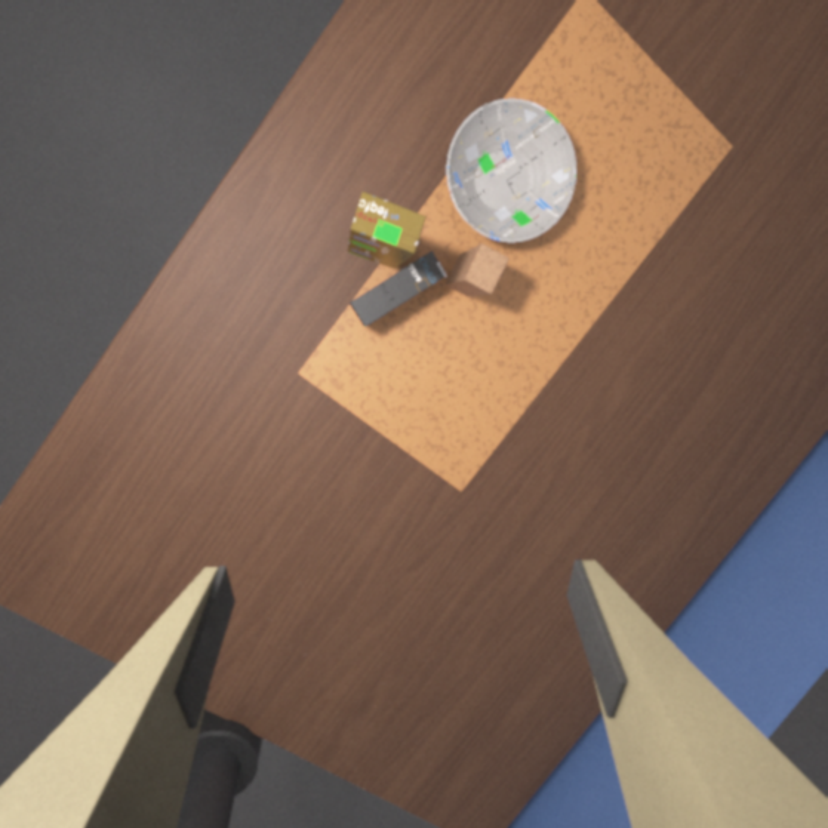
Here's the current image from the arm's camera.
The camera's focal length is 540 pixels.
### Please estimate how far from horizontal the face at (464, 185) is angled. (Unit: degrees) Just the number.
44

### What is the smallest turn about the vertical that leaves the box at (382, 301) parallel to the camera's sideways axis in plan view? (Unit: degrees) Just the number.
32

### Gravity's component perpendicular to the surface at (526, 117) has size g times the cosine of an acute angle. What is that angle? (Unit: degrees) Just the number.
48

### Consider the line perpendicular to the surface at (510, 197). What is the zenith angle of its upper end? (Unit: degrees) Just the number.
1

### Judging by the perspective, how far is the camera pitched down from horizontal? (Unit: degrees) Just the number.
77

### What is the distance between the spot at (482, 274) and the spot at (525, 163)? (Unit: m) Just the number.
0.151

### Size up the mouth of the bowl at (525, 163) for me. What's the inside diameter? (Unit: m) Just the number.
0.119

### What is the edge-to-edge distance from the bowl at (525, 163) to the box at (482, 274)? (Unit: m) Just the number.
0.018

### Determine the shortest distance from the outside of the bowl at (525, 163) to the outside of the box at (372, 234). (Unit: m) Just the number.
0.052

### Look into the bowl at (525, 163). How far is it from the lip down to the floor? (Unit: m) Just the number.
0.033

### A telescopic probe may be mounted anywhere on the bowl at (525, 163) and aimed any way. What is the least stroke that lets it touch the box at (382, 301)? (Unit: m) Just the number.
0.042

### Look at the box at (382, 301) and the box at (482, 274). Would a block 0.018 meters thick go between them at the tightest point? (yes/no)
no

